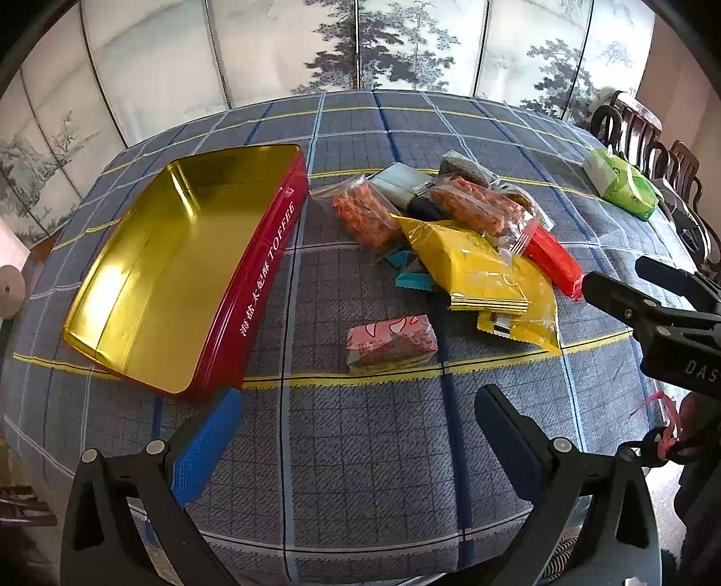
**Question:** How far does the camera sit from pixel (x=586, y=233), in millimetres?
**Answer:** 236 mm.

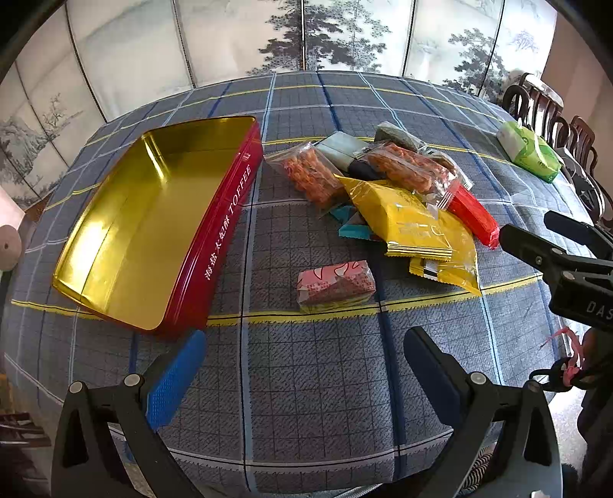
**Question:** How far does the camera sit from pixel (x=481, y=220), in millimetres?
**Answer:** 181 mm.

